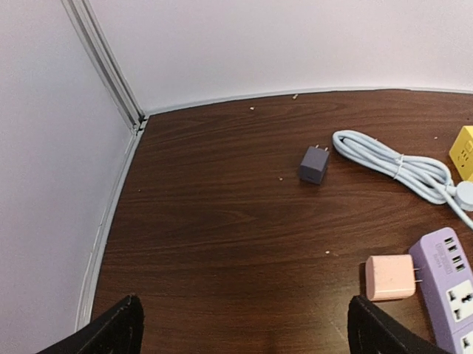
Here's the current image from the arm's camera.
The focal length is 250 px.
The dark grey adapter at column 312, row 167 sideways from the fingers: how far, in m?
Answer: right 0.077 meters
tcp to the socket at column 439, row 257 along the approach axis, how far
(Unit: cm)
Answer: about 7.7 centimeters
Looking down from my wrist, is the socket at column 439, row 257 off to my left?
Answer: no
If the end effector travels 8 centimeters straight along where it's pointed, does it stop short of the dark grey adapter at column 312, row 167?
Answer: yes
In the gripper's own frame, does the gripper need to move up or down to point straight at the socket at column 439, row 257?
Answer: down
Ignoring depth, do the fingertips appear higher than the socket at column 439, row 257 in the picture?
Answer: no
